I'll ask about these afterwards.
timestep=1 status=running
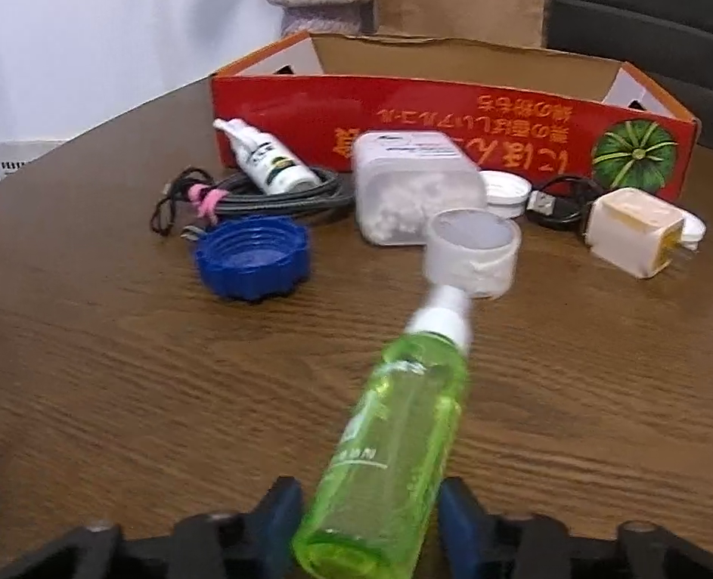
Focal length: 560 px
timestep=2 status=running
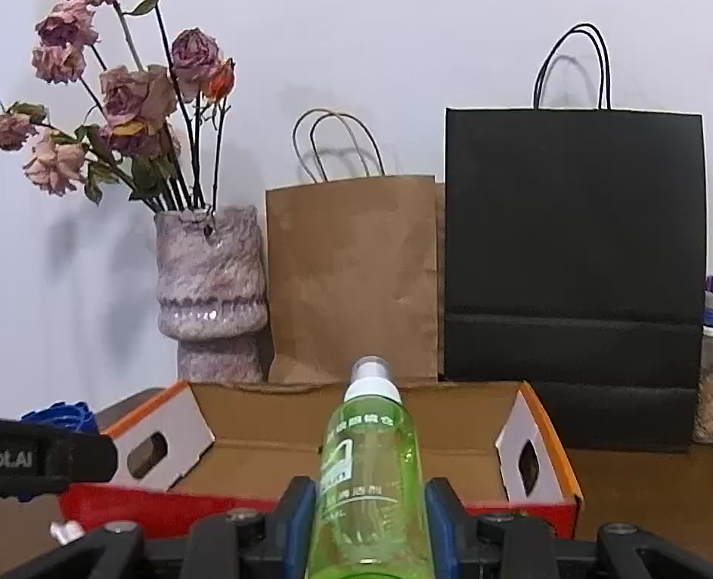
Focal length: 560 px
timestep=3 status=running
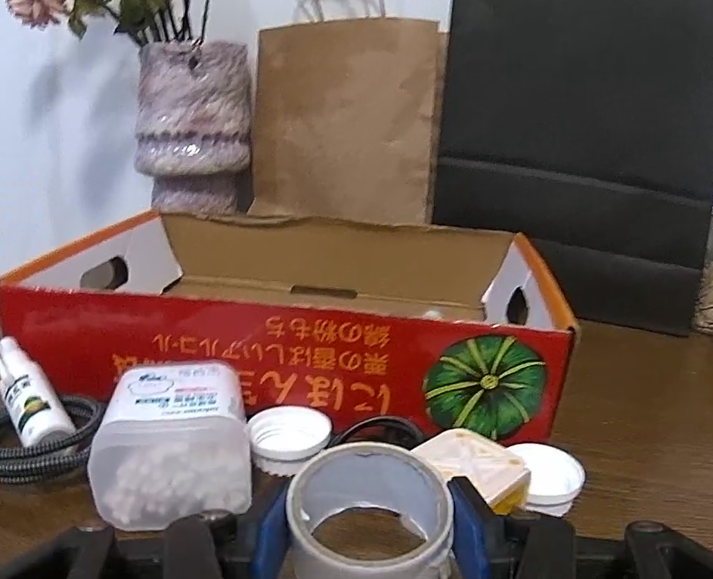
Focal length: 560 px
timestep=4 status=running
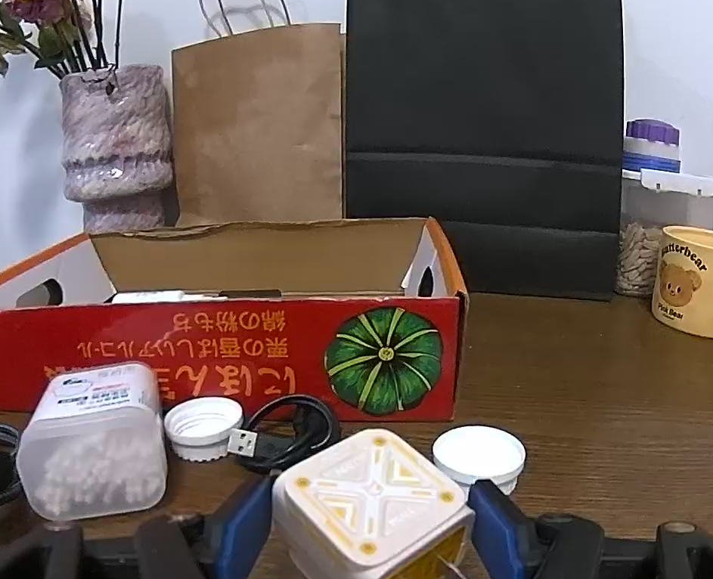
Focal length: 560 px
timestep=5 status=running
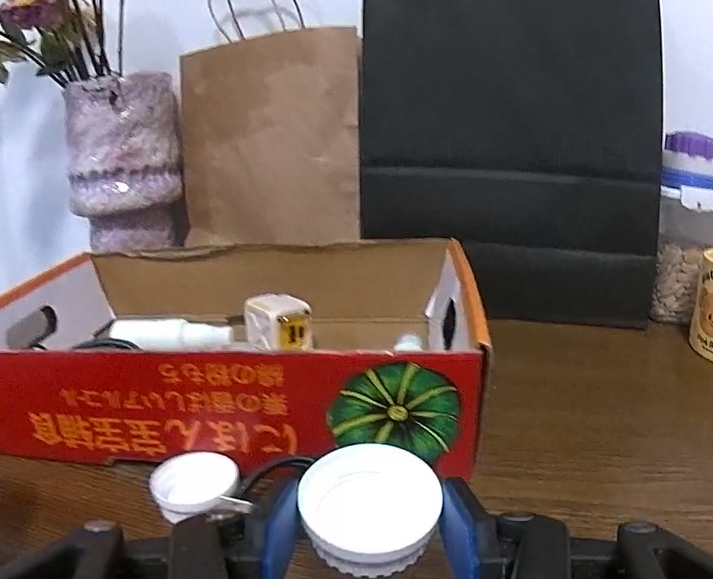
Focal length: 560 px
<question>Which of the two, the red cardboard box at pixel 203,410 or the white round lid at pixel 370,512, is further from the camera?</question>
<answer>the red cardboard box</answer>
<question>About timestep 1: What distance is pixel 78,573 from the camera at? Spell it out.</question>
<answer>seven centimetres</answer>
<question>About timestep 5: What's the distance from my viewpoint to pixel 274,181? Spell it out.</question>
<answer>fifty-four centimetres</answer>
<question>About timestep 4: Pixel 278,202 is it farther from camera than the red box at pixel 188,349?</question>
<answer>yes</answer>
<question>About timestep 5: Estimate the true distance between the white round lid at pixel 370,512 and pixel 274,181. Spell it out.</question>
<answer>forty-six centimetres</answer>
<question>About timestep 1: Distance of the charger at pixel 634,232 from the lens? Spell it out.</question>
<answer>twenty-seven centimetres</answer>
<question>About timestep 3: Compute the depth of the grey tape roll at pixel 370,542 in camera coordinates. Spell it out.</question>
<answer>twenty-one centimetres</answer>
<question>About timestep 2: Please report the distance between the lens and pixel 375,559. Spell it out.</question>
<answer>ten centimetres</answer>
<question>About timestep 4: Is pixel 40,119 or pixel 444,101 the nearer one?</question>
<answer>pixel 444,101</answer>
